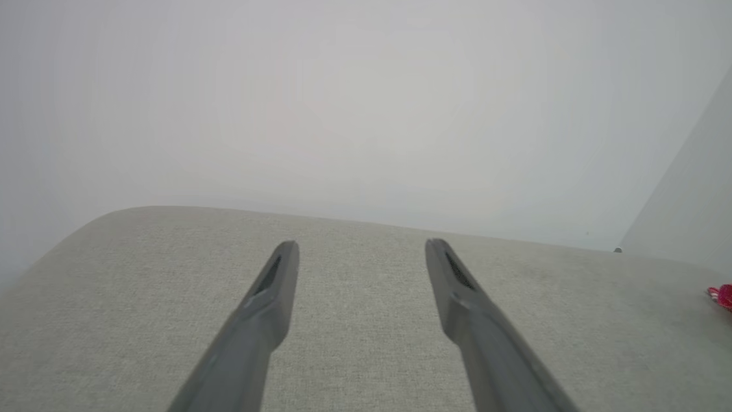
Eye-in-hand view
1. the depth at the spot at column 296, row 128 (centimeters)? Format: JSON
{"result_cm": 56.8}
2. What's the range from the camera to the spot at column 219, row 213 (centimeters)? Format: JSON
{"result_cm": 44.2}
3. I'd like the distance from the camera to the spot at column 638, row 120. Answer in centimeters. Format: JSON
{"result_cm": 62.6}
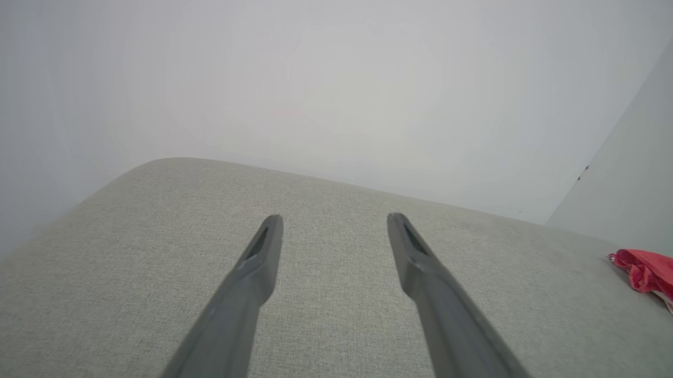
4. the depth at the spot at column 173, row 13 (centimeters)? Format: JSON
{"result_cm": 50.7}
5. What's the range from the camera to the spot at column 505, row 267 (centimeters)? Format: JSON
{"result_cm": 34.7}
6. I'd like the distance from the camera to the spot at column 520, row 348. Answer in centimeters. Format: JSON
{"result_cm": 25.2}
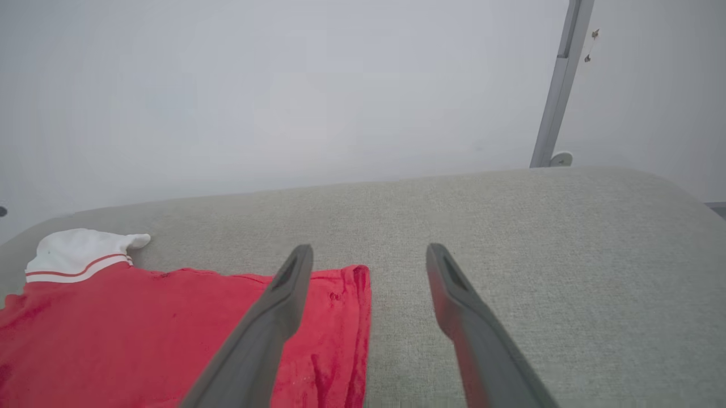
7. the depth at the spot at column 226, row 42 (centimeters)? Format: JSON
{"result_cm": 45.9}
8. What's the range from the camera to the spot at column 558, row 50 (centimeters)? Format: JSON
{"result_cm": 46.7}
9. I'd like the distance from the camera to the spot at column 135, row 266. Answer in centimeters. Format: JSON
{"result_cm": 34.4}
